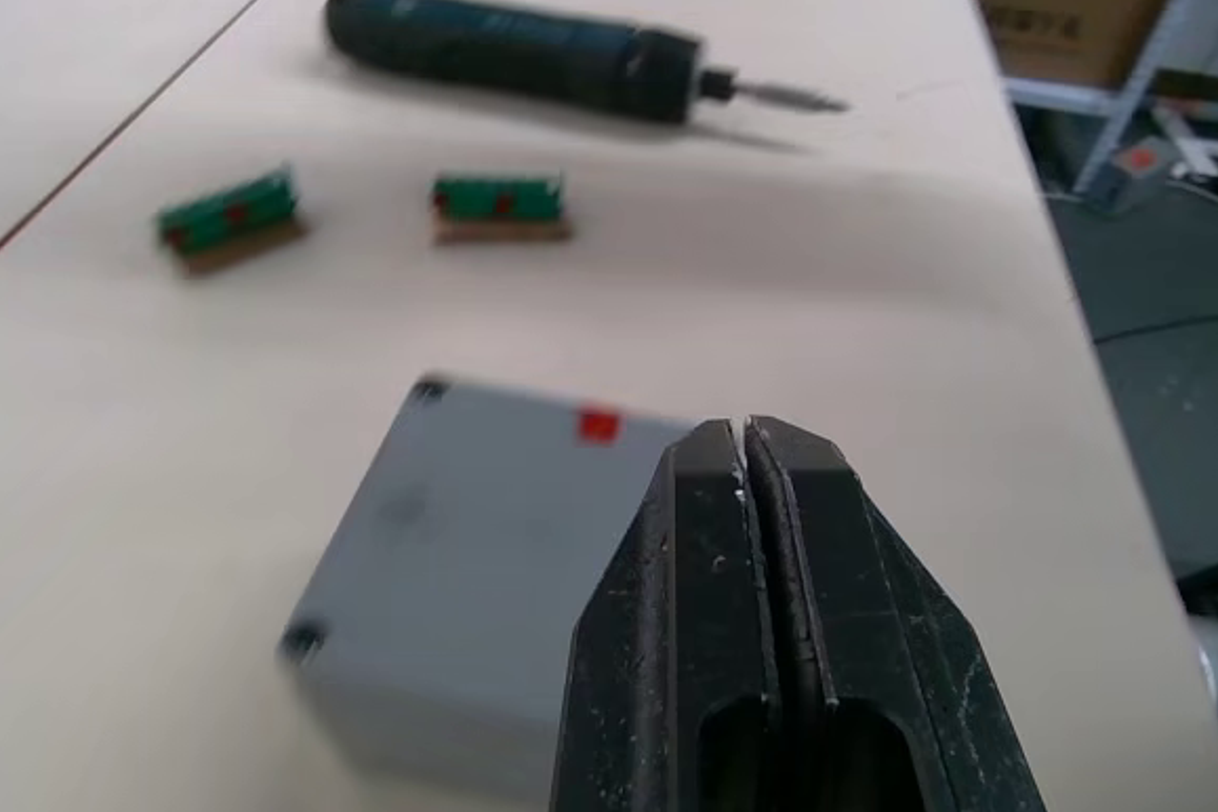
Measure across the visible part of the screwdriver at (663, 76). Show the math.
True size ≈ 24.3 cm
Endpoints: (326, 17), (846, 108)
Size in the image = √((846 - 326)² + (108 - 17)²) = 528 px
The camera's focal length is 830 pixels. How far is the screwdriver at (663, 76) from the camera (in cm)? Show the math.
Distance = focal length · true size / size in the image = 830 · 24.3 / 528 = 38.2 cm
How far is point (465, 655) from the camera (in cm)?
14.6
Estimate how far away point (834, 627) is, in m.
0.062
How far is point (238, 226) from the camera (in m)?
0.290
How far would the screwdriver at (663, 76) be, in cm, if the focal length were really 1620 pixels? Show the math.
Distance = focal length · true size / size in the image = 1620 · 24.3 / 528 = 74.6 cm
